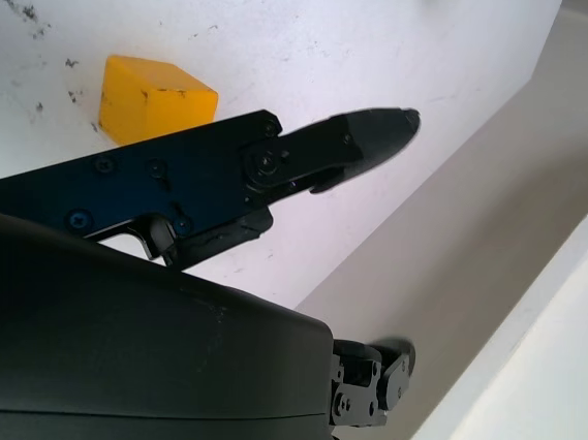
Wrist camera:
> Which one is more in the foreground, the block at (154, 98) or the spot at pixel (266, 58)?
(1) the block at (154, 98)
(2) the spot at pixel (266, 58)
(1)
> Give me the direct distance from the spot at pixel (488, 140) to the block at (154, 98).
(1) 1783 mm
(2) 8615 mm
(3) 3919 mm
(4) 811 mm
(4)
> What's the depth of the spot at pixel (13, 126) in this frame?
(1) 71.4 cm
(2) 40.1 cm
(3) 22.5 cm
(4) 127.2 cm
(3)
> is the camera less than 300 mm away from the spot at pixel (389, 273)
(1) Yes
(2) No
(2)
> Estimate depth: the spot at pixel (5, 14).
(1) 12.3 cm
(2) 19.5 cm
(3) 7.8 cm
(2)
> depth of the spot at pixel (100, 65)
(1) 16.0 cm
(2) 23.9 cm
(2)
